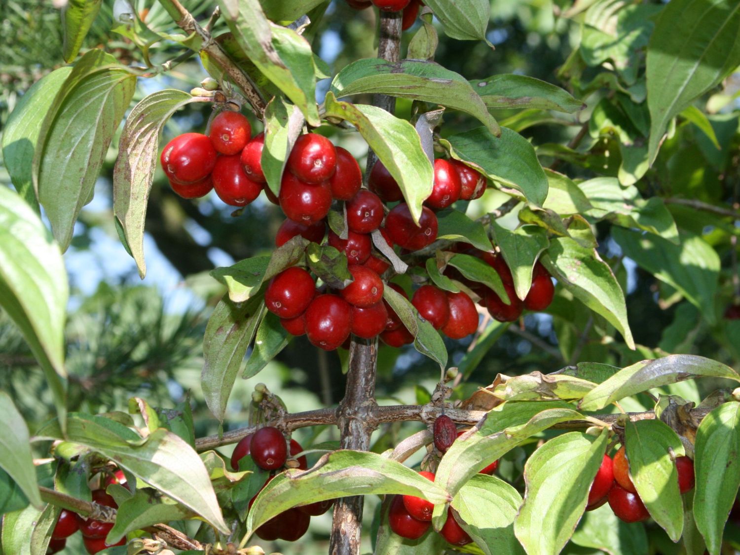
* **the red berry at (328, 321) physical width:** 13 mm
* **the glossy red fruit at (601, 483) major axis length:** 16 mm
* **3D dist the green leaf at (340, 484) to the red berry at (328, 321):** 49 mm
